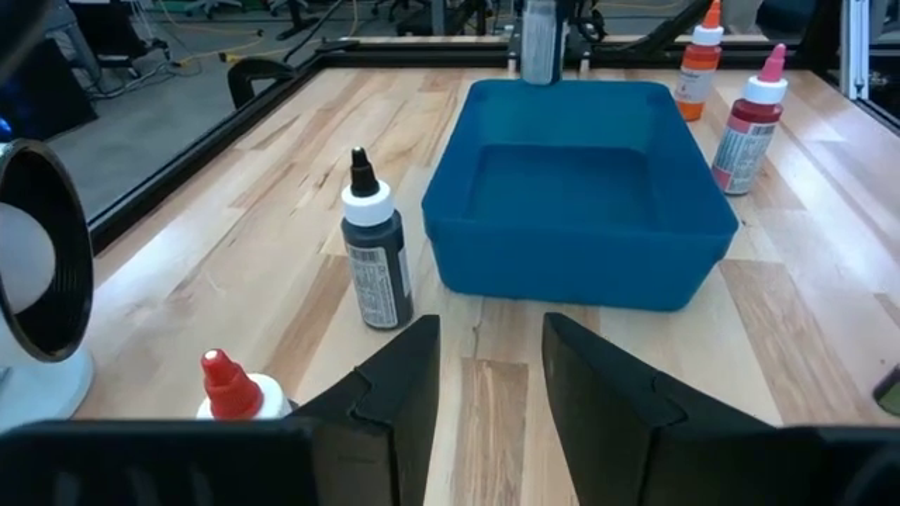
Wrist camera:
[request] Would it be accurate to say the dark bottle seen at (373, 224) is farther from the camera than the red-tipped bottle seen at (245, 395)?
[reply] yes
[request] If a robot misplaced the red-tipped bottle seen at (245, 395) onto the pink-capped bottle seen at (757, 110)'s location, which direction in the image fixes it, left or right?
[reply] left
[request] To bring the pink-capped bottle seen at (757, 110) into the middle of the view after focusing on the dark bottle seen at (373, 224), should I tell the operator to pan right or left?
[reply] right
[request] Would the dark bottle seen at (373, 224) have a bigger row number than the red-tipped bottle seen at (245, 395) in an image array where row 0 is the top?
[reply] no
[request] Advising a photographer using on-camera flash on two matching objects: which risks being underexposed, the dark bottle seen at (373, 224) or the red-tipped bottle seen at (245, 395)?
[reply] the dark bottle
